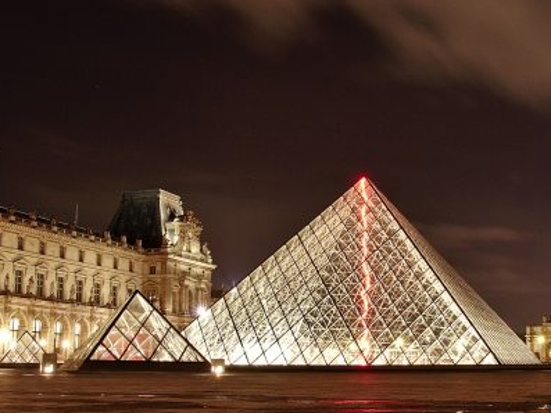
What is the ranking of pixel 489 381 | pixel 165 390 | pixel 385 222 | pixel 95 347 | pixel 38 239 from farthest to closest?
pixel 38 239, pixel 385 222, pixel 95 347, pixel 489 381, pixel 165 390

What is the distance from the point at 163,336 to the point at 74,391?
18158mm

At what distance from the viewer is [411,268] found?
37485 mm

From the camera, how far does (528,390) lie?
1597 cm

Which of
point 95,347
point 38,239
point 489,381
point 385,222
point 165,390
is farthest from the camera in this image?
point 38,239

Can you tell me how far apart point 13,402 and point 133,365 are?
21466mm

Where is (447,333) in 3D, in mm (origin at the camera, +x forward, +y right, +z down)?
(35585, 6768, 4993)

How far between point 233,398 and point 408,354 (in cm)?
2438

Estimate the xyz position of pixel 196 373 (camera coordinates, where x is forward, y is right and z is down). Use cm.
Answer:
(3105, -267, 568)

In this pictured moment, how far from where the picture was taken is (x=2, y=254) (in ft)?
227

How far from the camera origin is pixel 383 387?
1764 cm

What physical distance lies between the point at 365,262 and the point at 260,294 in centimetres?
473

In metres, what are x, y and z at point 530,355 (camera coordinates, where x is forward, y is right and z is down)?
(43.86, 12.42, 7.26)

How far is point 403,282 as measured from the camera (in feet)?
122

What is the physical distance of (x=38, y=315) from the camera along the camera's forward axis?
71741 millimetres

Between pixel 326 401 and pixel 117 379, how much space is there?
41.1 feet

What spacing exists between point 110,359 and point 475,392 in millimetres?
20316

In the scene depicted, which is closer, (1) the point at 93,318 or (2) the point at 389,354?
(2) the point at 389,354

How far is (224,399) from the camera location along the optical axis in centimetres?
1229

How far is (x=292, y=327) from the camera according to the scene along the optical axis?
36959 mm

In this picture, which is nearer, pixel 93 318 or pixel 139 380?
pixel 139 380

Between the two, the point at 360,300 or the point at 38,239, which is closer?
the point at 360,300

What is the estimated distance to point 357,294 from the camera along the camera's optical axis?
3747cm
